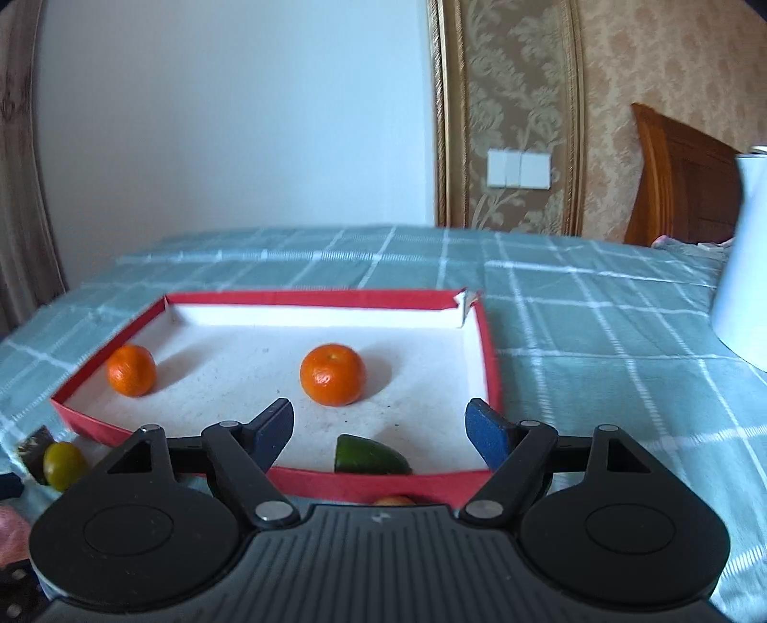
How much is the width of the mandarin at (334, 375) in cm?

4.3

